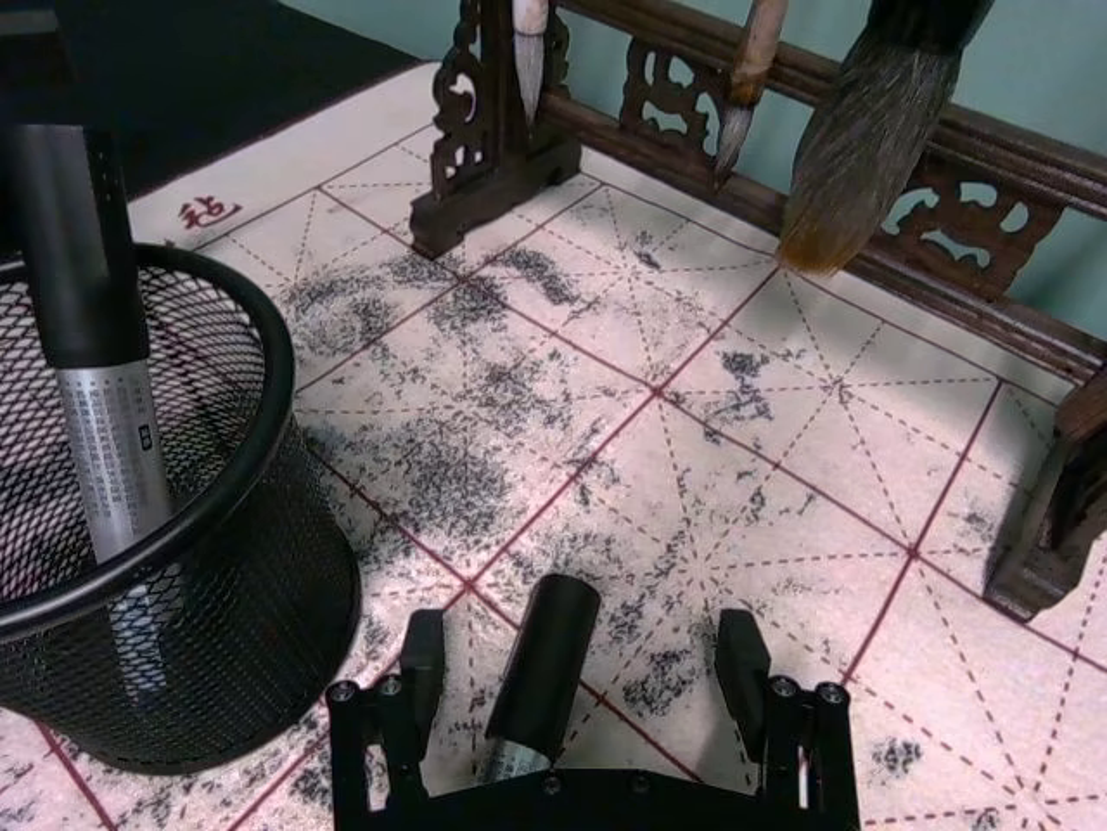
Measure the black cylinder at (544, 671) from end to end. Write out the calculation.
Physical size ≈ 4.5 cm
Edge pixels: (520, 746), (576, 578)
Size in pixels = √((576 − 520)² + (746 − 578)²) = 177 px
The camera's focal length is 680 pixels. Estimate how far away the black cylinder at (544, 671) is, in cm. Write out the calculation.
Distance = focal length × physical size / size in pixels = 680 × 4.5 / 177 = 17.3 cm
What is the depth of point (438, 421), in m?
0.240
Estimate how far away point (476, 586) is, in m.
0.202
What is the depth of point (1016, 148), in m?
0.175
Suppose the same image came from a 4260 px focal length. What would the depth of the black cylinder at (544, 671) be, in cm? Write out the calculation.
Distance = focal length × physical size / size in pixels = 4260 × 4.5 / 177 = 108.3 cm
